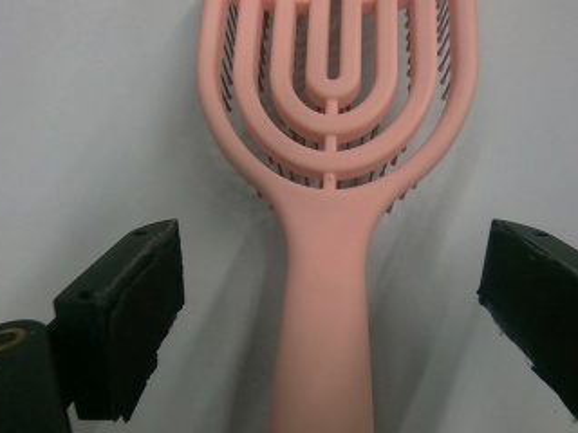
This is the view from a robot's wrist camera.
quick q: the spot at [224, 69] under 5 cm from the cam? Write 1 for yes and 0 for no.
0

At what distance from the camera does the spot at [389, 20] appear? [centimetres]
10.8 cm.

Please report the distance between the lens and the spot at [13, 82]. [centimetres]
14.5 cm.

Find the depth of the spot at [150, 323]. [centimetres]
7.7 cm.

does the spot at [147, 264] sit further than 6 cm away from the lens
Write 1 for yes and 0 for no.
1

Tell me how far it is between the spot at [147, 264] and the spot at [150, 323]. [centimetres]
1.2 cm.

